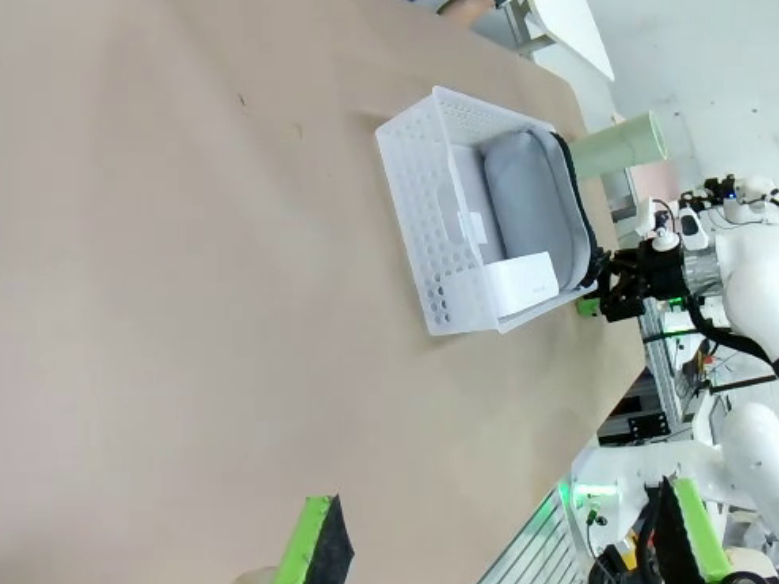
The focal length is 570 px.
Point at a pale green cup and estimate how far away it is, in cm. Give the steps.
Pixel: (624, 146)
Edges: (610, 127), (624, 170)
Apparent size = √((624 − 610)² + (170 − 127)²) = 45 px
True size ≈ 7.5 cm
Distance = focal length × true size ÷ apparent size = 570 × 7.5 ÷ 45 = 95.0 cm
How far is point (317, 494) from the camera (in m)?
0.361
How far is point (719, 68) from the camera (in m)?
2.504
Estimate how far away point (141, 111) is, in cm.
29.2
